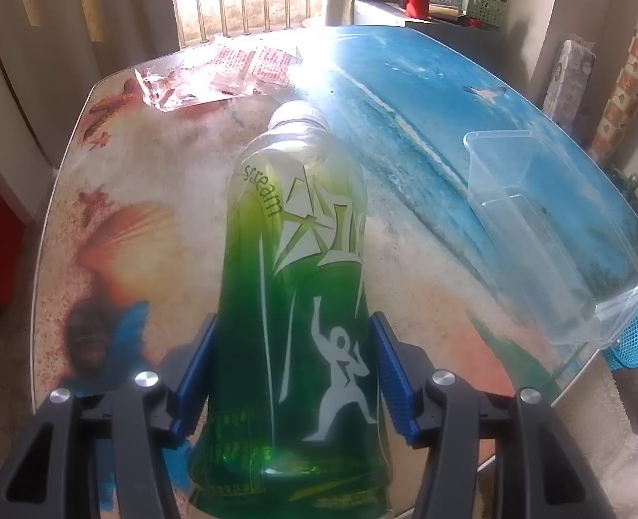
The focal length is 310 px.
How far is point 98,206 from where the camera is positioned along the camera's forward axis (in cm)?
19.5

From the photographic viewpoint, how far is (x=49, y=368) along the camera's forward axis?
0.127 meters

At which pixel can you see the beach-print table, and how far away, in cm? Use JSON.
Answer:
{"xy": [133, 223], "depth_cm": 18.7}

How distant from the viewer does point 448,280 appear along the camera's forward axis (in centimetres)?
17.5

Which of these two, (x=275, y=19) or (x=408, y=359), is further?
(x=275, y=19)

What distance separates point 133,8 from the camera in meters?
0.578

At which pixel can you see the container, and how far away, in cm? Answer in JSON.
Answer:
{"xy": [554, 235], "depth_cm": 20.1}

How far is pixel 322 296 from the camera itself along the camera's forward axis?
101mm

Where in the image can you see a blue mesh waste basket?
[630, 341]

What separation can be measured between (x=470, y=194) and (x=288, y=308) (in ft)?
0.609

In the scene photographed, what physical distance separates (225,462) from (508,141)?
25.2 cm

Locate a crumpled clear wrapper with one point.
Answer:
(214, 71)

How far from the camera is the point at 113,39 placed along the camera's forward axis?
0.645 meters

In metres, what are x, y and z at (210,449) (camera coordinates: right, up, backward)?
(-0.030, -0.055, -0.074)

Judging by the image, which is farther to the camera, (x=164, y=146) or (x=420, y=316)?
(x=164, y=146)

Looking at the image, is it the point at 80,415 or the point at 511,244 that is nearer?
the point at 80,415

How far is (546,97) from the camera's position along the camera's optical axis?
3.325 feet

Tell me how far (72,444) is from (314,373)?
70 millimetres

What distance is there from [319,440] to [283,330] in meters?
0.035

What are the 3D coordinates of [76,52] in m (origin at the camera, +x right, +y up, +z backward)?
(-0.785, 0.670, -0.608)

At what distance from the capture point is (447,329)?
15.9 cm

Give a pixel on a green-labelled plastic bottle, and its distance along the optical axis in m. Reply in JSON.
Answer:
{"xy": [295, 305], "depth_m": 0.097}
